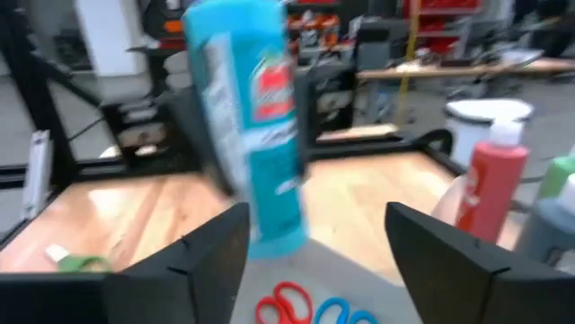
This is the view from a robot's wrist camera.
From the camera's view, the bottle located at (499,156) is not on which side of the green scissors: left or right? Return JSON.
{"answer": "left"}
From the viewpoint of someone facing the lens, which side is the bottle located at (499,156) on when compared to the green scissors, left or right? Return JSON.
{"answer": "left"}
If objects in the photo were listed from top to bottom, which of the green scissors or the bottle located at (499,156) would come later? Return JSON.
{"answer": "the green scissors"}
